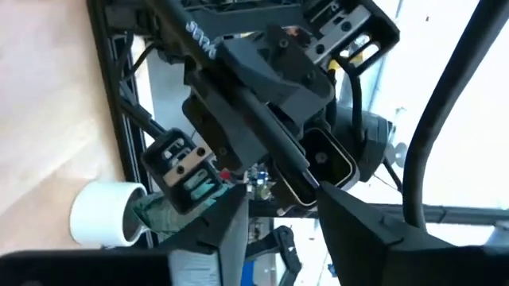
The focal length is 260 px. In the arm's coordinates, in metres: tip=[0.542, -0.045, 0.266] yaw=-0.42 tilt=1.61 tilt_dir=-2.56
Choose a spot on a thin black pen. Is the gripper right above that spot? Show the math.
Thin black pen: at (238, 94)
Spot straight below the gripper: left of the image
Offset right in the image ≈ 0.017 m
Offset up in the image ≈ -0.038 m
Image right, in the arm's axes = (cos(yaw), sin(yaw)) = (cos(-0.42), sin(-0.42)) = (0.913, -0.408)
Image up, in the arm's axes = (-sin(yaw), cos(yaw)) = (0.408, 0.913)
Move = offset right * image right + offset up * image up = 0.017 * (0.913, -0.408) + (-0.038) * (0.408, 0.913) = (0.000, -0.042) m
New position = tip + move = (0.542, -0.045) + (0.000, -0.042) = (0.542, -0.087) m
Distance to move = sqrt(0.000^2 + (-0.042)^2) = 0.042 m
Lined up (within 0.02 m)? 0.042 >= 0.02, so no
